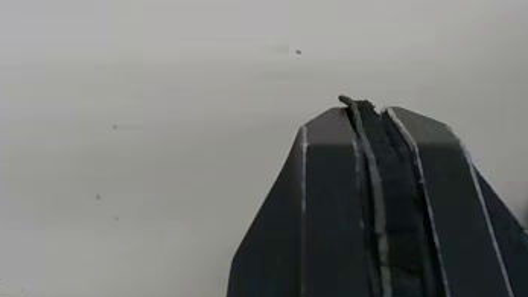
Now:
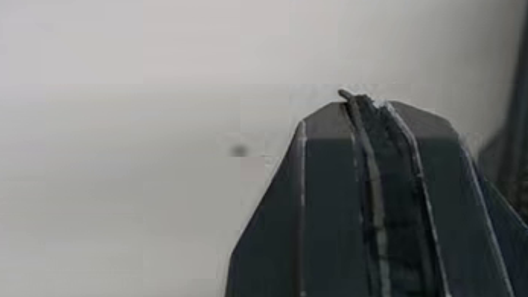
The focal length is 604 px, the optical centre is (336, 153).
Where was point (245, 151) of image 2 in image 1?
hidden
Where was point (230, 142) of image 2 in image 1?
hidden
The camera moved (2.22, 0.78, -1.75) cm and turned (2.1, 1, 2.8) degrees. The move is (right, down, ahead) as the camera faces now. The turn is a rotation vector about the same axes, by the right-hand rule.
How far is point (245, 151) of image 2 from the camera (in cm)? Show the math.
Same point in image 1: hidden, so can't triangulate
Depth by eye ≈ 12.4 cm
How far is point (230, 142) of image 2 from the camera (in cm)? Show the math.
Same point in image 1: hidden, so can't triangulate
Depth by eye ≈ 12.6 cm
